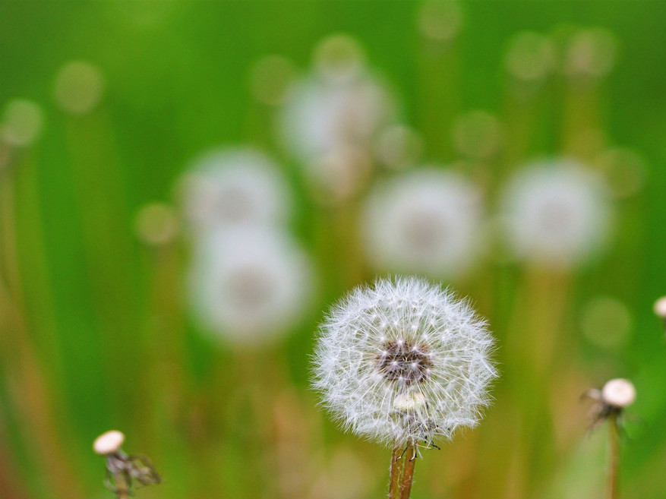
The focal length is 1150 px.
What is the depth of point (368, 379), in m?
0.267
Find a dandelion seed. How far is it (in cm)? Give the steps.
Pixel: (403, 361)
Opposite edges: (315, 354), (495, 371)
Size in pixels = √((495 - 315)² + (371 - 354)²) = 181 px
Actual size ≈ 4.2 cm
Distance = focal length · actual size / size in pixels = 1150 · 4.2 / 181 = 26.7 cm
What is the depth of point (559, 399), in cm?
46.5
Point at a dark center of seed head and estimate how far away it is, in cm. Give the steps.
Pixel: (404, 361)
Opposite edges: (377, 357), (432, 366)
Size in pixels = √((432 - 377)² + (366 - 357)²) = 56 px
Actual size ≈ 1.3 cm
Distance = focal length · actual size / size in pixels = 1150 · 1.3 / 56 = 26.7 cm
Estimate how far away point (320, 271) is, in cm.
49.2
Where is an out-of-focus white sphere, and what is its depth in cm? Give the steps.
Pixel: (248, 284)
Opposite edges: (191, 293), (310, 273)
Size in pixels = √((310 - 191)² + (293 - 273)²) = 121 px
Actual size ≈ 5.0 cm
Distance = focal length · actual size / size in pixels = 1150 · 5.0 / 121 = 47.5 cm
